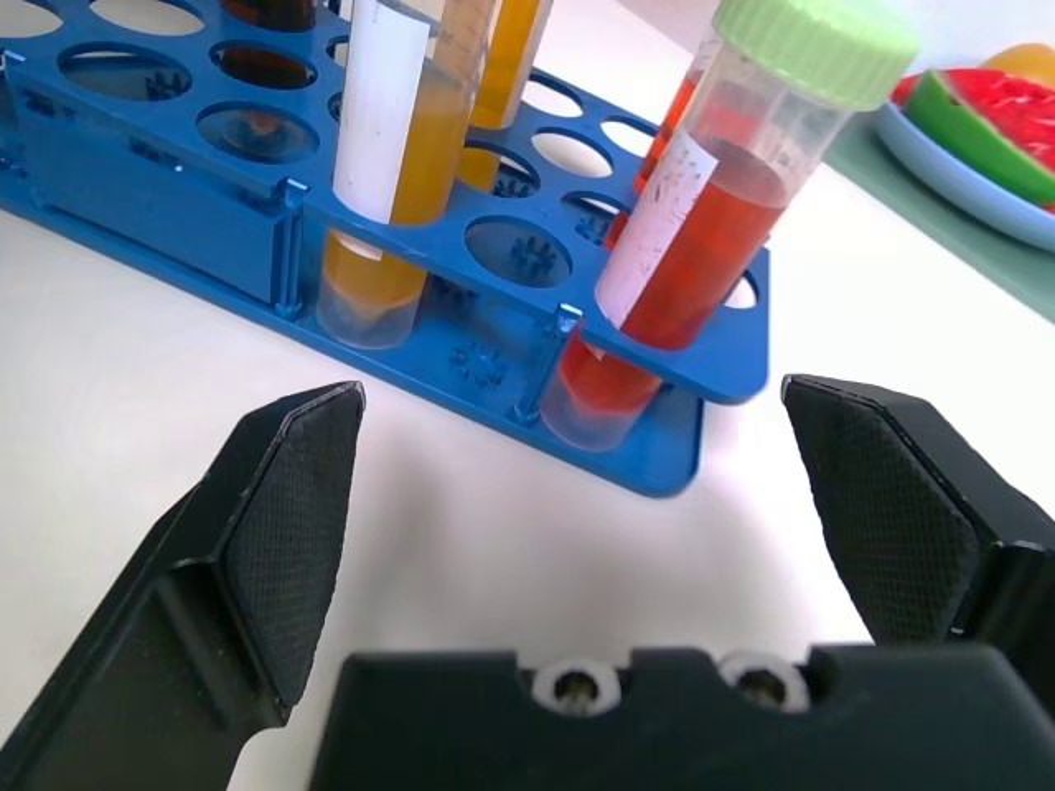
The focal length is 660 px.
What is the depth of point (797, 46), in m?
0.11
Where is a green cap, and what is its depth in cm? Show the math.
Pixel: (844, 50)
Endpoints: (744, 55), (915, 55)
Apparent size = 915 − 744 = 171 px
Actual size ≈ 2.8 cm
Distance = focal length × actual size ÷ apparent size = 660 × 2.8 ÷ 171 = 10.8 cm
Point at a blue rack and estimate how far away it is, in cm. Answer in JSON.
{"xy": [116, 160], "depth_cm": 15.9}
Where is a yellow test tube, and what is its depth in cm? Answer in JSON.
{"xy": [416, 50], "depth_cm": 12.6}
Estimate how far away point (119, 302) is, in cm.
17.3
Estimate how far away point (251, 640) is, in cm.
6.6
